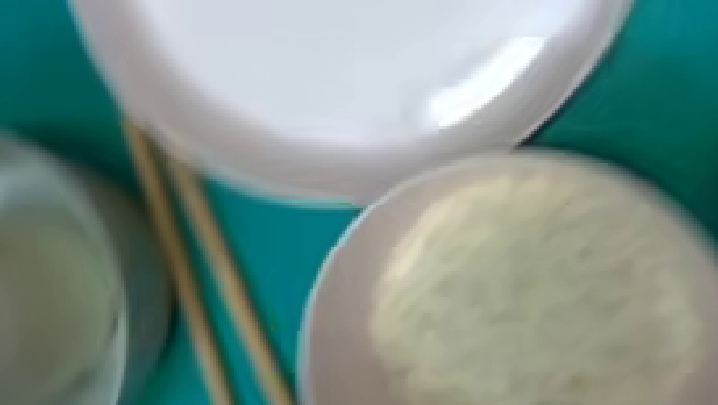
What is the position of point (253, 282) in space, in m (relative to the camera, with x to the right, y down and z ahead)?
(-0.035, 0.027, 0.299)

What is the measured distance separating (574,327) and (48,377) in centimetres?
15.4

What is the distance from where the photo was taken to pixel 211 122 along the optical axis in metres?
0.281

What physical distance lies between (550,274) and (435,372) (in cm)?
4.7

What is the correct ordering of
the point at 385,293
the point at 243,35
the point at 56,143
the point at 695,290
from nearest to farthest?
the point at 695,290 → the point at 385,293 → the point at 243,35 → the point at 56,143

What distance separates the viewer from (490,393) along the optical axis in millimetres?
266

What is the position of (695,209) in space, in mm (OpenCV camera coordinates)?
(101, 2, 248)

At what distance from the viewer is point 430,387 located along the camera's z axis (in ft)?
0.871

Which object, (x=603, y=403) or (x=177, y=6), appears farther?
(x=177, y=6)

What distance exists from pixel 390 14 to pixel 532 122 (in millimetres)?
58

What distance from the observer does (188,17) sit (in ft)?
0.943

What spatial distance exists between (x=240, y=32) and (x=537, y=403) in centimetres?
15.3

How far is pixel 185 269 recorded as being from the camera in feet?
0.993

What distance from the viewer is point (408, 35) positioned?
0.873 ft

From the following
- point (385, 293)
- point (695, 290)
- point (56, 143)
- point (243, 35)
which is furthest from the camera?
point (56, 143)

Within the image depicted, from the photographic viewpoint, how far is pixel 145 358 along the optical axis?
0.952 feet

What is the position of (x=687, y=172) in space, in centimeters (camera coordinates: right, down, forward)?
(9.9, -0.9, 24.8)

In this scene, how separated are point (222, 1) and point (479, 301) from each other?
0.129 m

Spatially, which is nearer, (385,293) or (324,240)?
(385,293)

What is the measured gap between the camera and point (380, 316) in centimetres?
25.8

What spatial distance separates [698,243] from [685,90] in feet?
0.168

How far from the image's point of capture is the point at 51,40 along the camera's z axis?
314mm

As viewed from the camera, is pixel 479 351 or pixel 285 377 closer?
pixel 479 351
